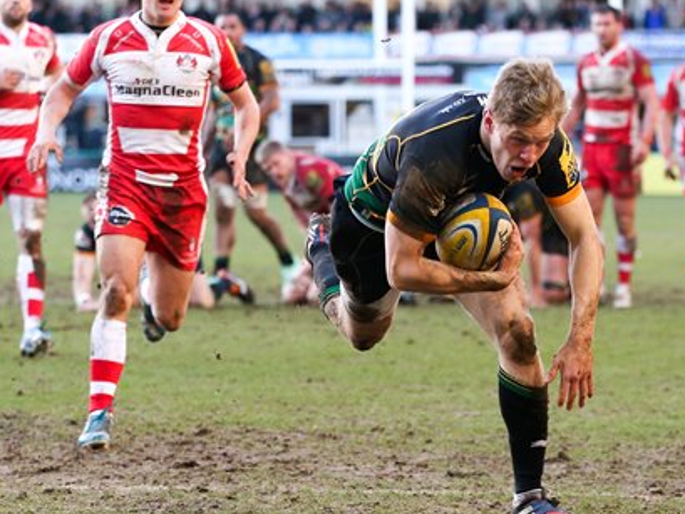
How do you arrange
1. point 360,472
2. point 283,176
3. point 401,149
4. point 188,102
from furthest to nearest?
point 283,176 → point 188,102 → point 360,472 → point 401,149

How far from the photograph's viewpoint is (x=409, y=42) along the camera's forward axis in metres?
22.6

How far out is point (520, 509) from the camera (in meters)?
6.84

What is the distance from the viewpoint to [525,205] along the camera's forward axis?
15783 millimetres

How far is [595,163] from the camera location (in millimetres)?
16086

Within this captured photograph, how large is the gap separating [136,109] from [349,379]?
2672 mm

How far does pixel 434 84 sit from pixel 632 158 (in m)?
40.5

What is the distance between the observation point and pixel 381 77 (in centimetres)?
5611

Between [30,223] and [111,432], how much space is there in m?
3.86

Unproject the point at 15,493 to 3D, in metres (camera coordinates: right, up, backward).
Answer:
(-1.37, -0.99, -7.55)

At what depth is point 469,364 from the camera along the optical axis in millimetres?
11954

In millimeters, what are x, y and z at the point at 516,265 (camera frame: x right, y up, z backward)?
(643, -31, -6594)

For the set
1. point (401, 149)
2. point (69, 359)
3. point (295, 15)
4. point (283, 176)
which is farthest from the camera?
point (295, 15)

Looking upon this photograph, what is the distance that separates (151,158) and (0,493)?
2.40m

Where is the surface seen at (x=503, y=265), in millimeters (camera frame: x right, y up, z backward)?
(592, -31, -6579)

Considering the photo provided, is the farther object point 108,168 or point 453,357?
point 453,357

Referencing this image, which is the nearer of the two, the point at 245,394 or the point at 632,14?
the point at 245,394

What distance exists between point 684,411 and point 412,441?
71.7 inches

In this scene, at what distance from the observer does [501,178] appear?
21.6ft

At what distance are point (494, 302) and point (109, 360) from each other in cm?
263

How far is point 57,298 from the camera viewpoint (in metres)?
16.6

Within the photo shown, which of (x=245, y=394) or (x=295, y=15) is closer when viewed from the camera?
(x=245, y=394)

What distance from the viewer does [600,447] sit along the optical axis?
8.67 m
